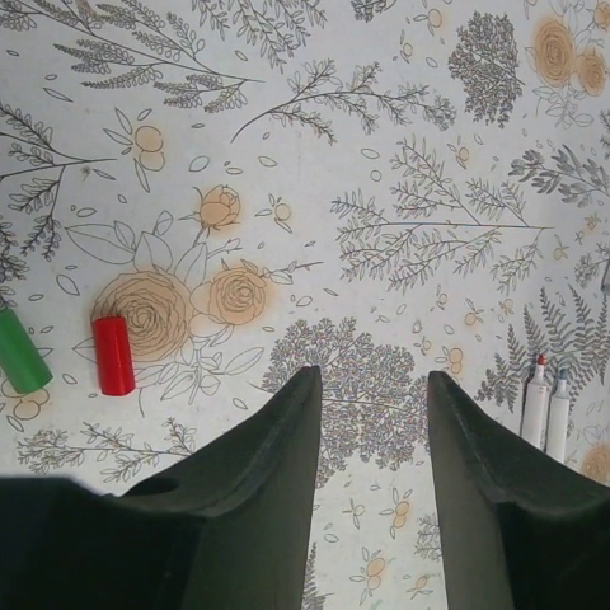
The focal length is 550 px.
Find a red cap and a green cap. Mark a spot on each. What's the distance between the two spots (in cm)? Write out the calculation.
Red cap: pixel (112, 356), depth ≈ 21.2 cm
Green cap: pixel (12, 348), depth ≈ 19.2 cm
Difference in the image plane ≈ 2.6 cm
Depth difference = 21.2 − 19.2 = 2.0 cm
Total distance = √(difference in the image plane² + depth difference²) = √(2.6² + 2.0²) = 3.3 cm
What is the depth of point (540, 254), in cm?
36.2
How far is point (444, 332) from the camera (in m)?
0.322
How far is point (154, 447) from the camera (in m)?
0.235
